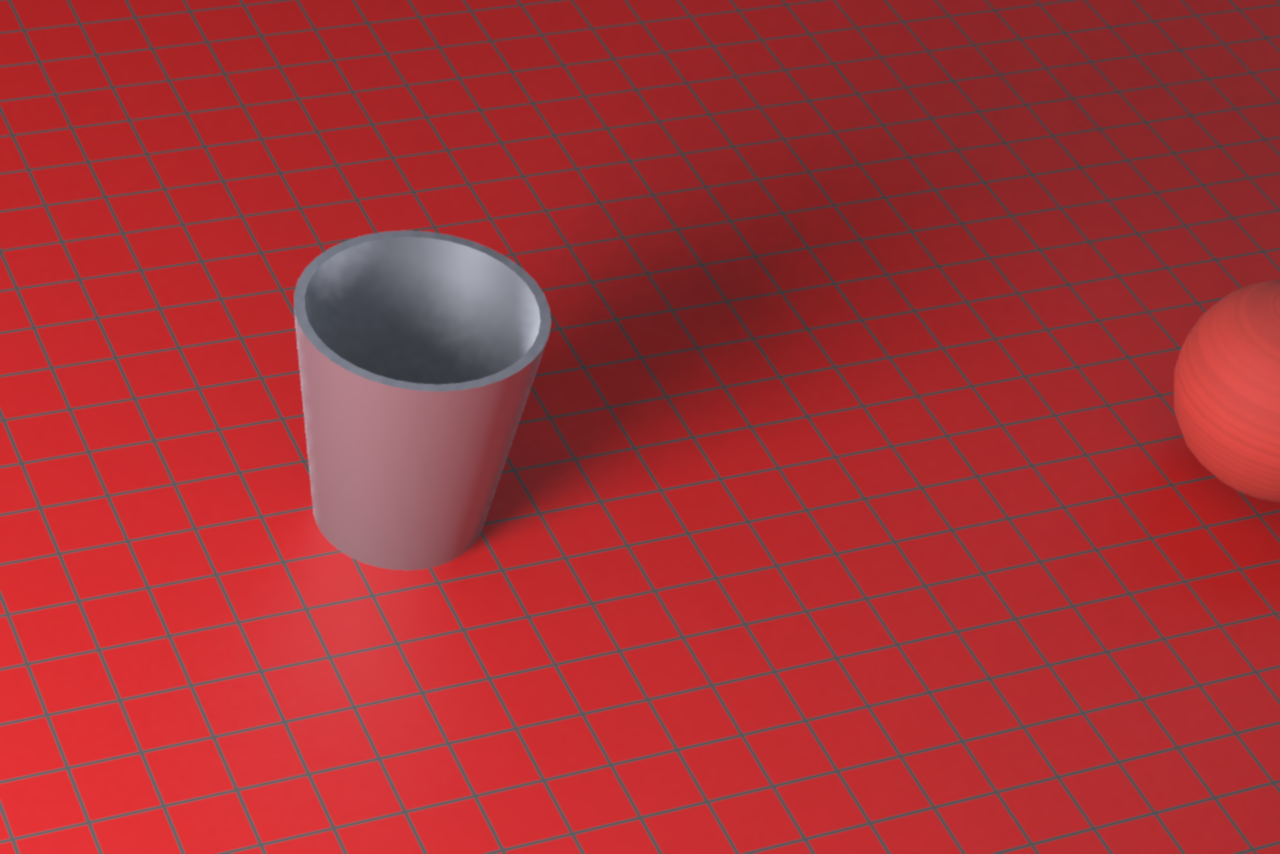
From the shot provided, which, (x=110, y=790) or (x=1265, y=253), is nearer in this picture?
(x=110, y=790)

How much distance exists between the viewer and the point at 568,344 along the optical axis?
0.950 meters

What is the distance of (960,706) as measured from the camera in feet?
2.789

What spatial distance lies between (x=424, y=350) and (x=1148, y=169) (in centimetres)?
32.0

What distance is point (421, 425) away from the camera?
81.4 centimetres

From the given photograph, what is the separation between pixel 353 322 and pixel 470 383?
0.067 meters

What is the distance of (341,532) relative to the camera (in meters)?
0.857

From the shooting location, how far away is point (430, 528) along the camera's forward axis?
0.849m

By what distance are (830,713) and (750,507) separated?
86 millimetres

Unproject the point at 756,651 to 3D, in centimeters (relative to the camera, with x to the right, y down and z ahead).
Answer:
(3.3, 6.4, 85.6)

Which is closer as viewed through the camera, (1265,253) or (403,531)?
(403,531)

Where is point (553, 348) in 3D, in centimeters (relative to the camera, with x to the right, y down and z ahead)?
(-2.7, -2.5, 94.7)

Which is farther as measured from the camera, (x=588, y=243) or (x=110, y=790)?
(x=588, y=243)

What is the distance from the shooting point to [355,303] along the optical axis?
0.859 meters

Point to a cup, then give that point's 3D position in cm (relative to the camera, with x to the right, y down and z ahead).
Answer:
[403,438], at (-6.4, 0.3, 81.8)

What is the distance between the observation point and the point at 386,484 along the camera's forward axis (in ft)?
2.733

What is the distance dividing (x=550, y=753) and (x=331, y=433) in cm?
10.7

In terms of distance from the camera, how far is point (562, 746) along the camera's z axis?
81.7 centimetres
